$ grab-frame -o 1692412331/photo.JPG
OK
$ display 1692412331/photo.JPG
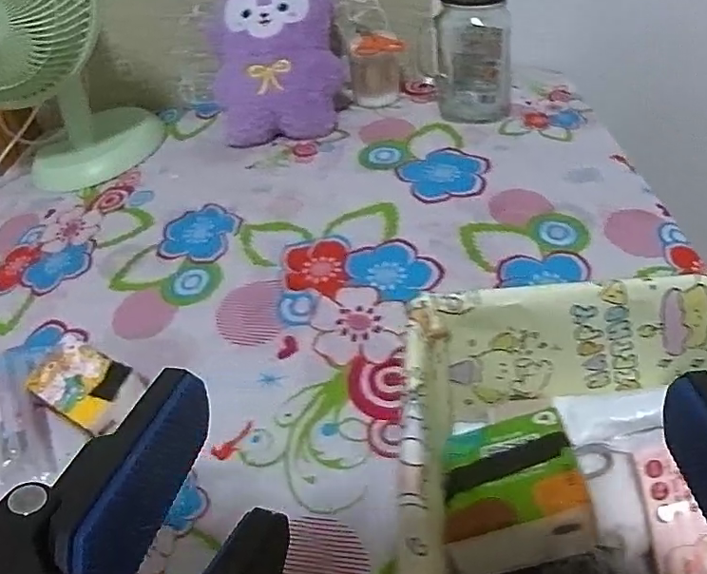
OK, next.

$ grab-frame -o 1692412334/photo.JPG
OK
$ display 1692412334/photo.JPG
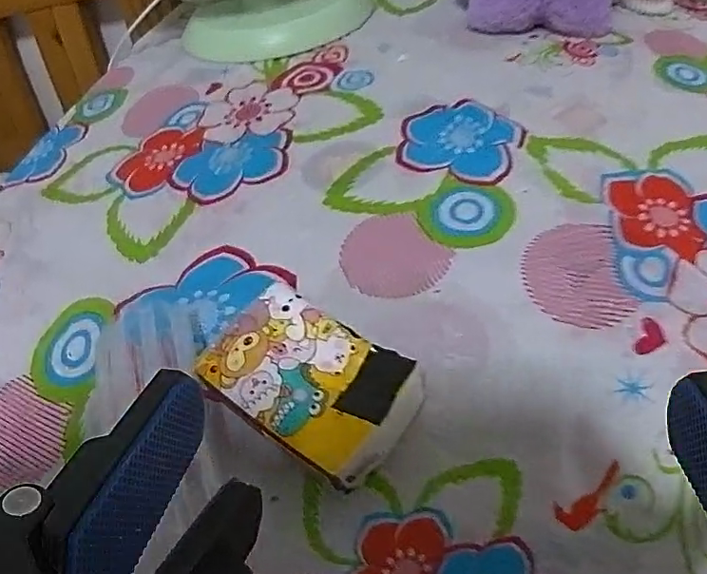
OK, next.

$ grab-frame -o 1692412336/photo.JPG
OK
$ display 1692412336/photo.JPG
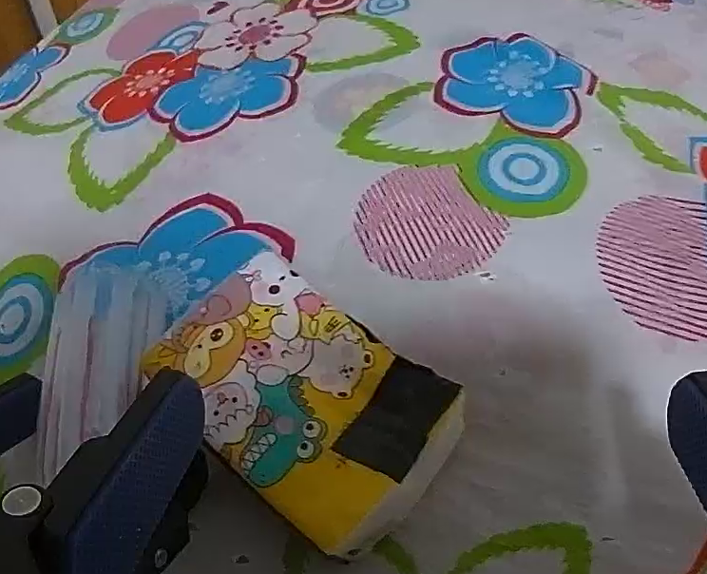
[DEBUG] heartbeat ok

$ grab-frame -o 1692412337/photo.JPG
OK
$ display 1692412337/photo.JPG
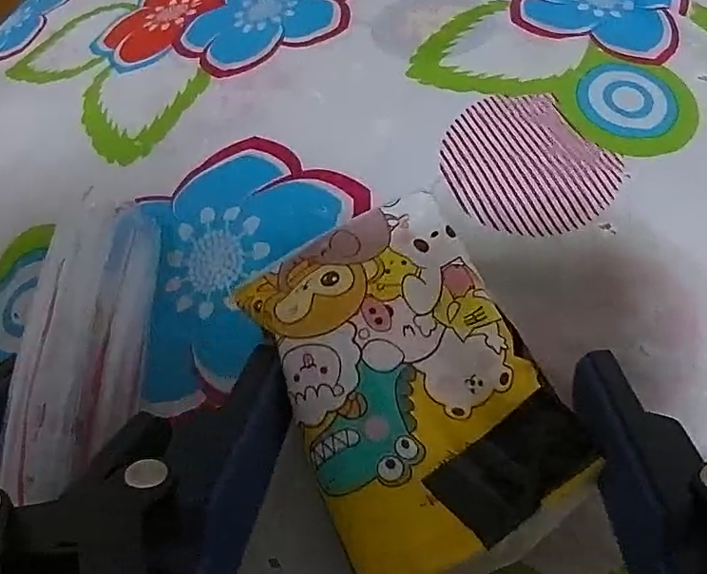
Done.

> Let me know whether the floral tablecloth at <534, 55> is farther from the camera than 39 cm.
no
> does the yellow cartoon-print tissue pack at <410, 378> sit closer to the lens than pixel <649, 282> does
yes
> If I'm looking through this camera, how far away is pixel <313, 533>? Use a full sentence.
Pixel <313, 533> lies at roughly 12 cm from the camera.
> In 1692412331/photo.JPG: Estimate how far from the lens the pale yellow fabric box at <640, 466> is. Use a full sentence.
The camera is separated from the pale yellow fabric box at <640, 466> by 23 cm.
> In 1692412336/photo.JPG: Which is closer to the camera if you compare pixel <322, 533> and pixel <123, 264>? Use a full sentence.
When pixel <322, 533> and pixel <123, 264> are compared by distance to the camera, the closer is pixel <322, 533>.
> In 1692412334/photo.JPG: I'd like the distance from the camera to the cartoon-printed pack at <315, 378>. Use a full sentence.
The cartoon-printed pack at <315, 378> is at a depth of 21 cm.
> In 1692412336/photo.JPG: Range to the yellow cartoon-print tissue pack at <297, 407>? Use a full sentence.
The distance from the camera to the yellow cartoon-print tissue pack at <297, 407> is 14 cm.
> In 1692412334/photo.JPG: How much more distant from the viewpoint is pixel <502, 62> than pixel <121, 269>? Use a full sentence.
The front-to-back separation from pixel <121, 269> back to pixel <502, 62> is 10 cm.
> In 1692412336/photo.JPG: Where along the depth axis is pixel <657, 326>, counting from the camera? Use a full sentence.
Pixel <657, 326> is at a depth of 16 cm.
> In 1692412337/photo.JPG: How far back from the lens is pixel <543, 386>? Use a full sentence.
The z-distance from the camera to pixel <543, 386> is 11 cm.
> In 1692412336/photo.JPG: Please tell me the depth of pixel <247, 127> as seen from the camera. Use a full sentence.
In camera coordinates, pixel <247, 127> has a depth of 25 cm.
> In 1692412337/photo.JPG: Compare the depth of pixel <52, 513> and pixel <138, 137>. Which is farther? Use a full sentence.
For pixel <52, 513> versus pixel <138, 137>, the deeper object is pixel <138, 137>.
